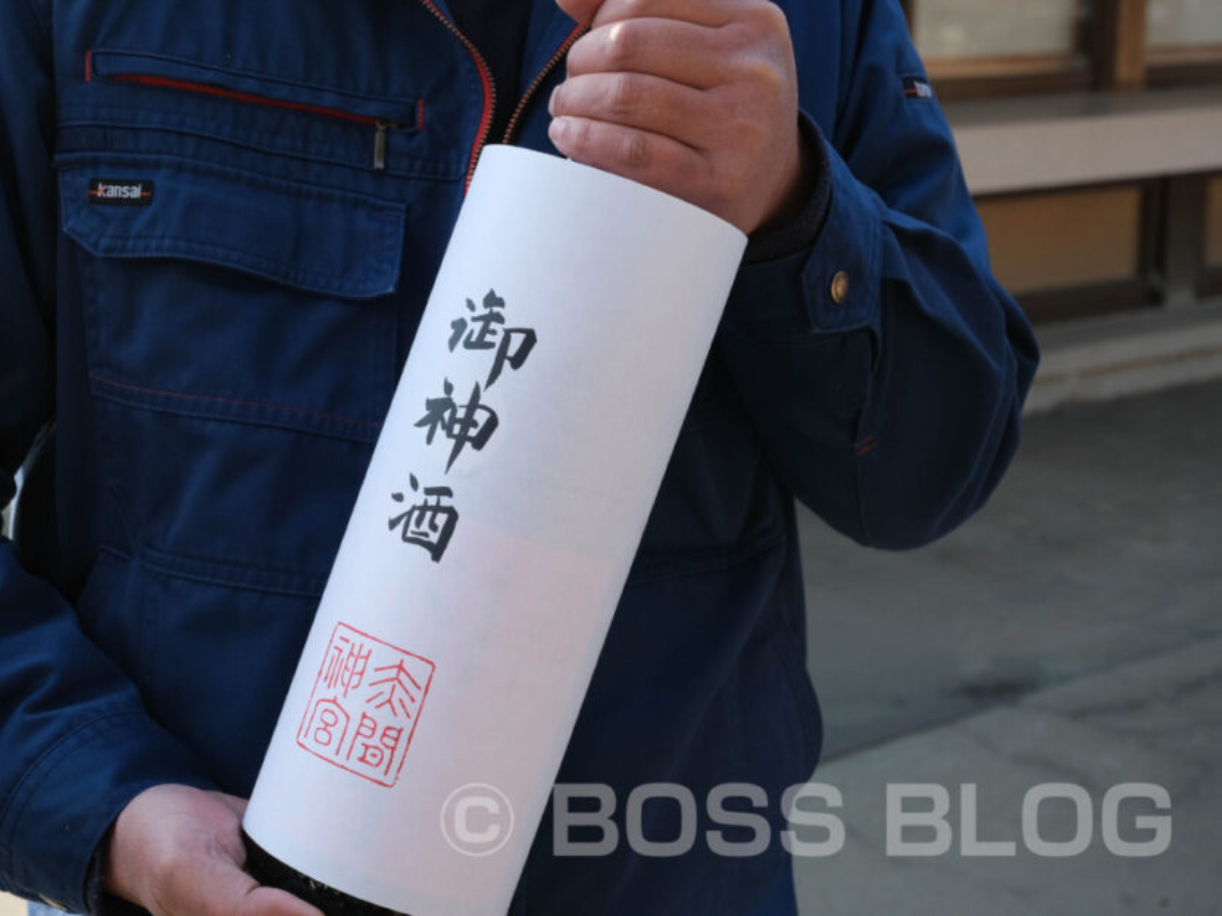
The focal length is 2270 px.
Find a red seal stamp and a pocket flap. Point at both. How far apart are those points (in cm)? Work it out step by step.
Red seal stamp: at (365, 706), depth ≈ 85.0 cm
Pocket flap: at (233, 222), depth ≈ 95.7 cm
Offset across the image ≈ 19.9 cm
Depth offset = 95.7 - 85.0 = 10.7 cm
Distance = sqrt(offset across the image^2 + depth offset^2) = sqrt(19.9^2 + 10.7^2) = 22.6 cm
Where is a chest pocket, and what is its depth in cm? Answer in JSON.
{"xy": [236, 291], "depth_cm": 95.8}
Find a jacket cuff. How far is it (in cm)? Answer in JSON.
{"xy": [819, 269], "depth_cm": 91.2}
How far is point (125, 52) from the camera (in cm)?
95.5
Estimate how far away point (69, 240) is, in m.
0.962
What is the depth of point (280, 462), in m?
0.945
